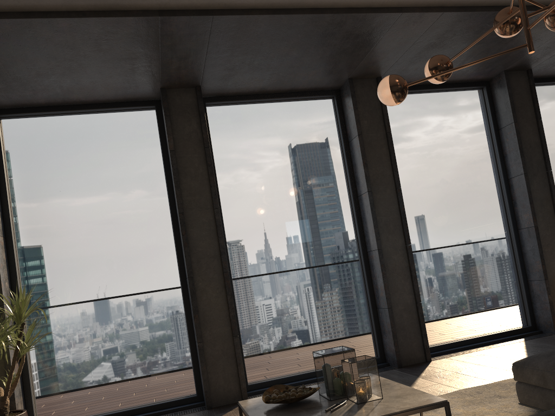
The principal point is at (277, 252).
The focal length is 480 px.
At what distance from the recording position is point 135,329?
451 cm

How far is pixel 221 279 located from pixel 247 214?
2.58ft

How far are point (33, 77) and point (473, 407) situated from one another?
13.7 feet

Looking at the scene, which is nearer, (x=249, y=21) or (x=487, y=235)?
(x=249, y=21)

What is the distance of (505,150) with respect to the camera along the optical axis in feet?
18.3

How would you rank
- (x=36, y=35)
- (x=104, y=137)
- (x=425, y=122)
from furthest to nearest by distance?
1. (x=425, y=122)
2. (x=104, y=137)
3. (x=36, y=35)

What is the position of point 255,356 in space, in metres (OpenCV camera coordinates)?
(-0.22, 1.04, 4.75)

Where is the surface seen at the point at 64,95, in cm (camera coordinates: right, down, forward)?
(-193, -142, 434)

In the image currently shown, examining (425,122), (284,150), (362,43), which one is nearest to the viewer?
(362,43)

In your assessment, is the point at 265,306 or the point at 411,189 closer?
the point at 265,306

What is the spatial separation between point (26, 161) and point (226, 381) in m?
2.75

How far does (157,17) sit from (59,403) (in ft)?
11.0

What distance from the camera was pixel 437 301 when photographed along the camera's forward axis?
5274 mm

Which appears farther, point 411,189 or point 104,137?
point 411,189

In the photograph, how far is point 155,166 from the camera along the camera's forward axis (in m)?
4.71

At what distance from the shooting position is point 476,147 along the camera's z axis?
559cm

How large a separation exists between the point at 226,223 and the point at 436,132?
8.72 feet

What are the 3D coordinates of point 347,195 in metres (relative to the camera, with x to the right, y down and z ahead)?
(0.75, -0.60, 5.15)

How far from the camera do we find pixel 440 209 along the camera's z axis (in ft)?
17.7

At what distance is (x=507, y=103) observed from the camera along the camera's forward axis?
17.9 ft

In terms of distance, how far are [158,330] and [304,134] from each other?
252 centimetres

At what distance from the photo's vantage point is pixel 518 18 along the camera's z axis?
10.2ft

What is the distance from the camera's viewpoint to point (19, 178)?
14.5 feet
